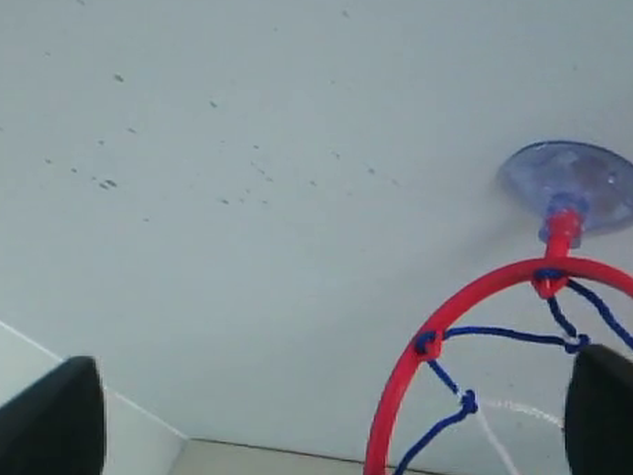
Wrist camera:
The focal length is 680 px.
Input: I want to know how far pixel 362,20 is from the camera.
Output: 18.6 cm.
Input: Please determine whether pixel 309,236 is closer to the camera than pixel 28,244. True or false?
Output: True.
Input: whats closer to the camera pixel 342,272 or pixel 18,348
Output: Pixel 342,272.
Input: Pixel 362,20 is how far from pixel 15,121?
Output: 21.3 cm.
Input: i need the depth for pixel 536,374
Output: 31.5 cm.
